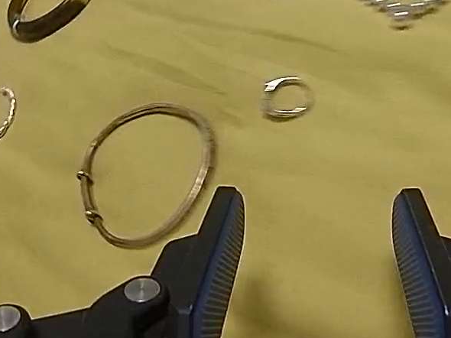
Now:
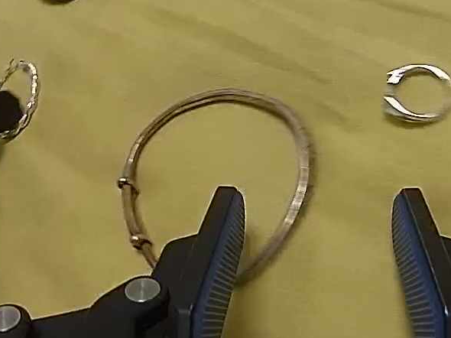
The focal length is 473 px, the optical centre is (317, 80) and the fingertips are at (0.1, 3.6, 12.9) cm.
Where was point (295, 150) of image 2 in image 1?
[201, 143]
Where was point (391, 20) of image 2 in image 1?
[272, 46]
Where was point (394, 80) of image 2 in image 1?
[270, 89]
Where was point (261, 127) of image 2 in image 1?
[178, 129]
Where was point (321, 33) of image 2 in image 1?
[222, 58]
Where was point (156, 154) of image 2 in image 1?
[105, 153]
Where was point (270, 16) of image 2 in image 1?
[187, 47]
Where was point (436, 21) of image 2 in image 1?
[305, 45]
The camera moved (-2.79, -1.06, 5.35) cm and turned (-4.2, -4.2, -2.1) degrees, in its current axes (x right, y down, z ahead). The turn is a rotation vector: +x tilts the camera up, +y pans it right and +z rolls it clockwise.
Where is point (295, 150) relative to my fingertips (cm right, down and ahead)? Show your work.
Same point in image 1: (201, 143)
Lens distortion: too large to triangulate
Depth ≈ 13.9 cm
Right of the camera = (x − centre x) × depth / focal length = (295 − 317) × 13.9 / 473 = -0.6 cm
Down from the camera = (y − centre y) × depth / focal length = (150 − 80) × 13.9 / 473 = 2.1 cm
Offset = (right, down, depth) − fingertips = (-0.6, 2.1, 13.9) − (0.1, 3.6, 12.9) = (-0.7, -1.5, 1.0) cm
Between the fingers? maybe
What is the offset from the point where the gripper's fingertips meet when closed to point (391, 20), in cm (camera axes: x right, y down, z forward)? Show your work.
Same point in image 1: (272, 46)
Lens distortion: small
Corrected for the turn = (272, 46) rotated by (4.2, 4.2, 2.1) degrees = (309, 10)
Disparity in x = 309 − 391 = -82 px
Pixels from centre = 309 − 317 = -8 px
Depth = (focal length × move right − pixels from centre × move ahead) / disparity = (473 × (-2.79) − (-8) × 5.35) / (-82) = (-1319.67 − (-42.8)) / (-82) = -1276.87 / (-82) = 15.6 cm
Right of the camera = (x − centre x) × depth / focal length = (391 − 317) × 15.6 / 473 = 2.4 cm
Down from the camera = (y − centre y) × depth / focal length = (20 − 80) × 15.6 / 473 = -2.0 cm
Offset = (right, down, depth) − fingertips = (2.4, -2.0, 15.6) − (0.1, 3.6, 12.9) = (2.3, -5.6, 2.7) cm
Between the fingers? no
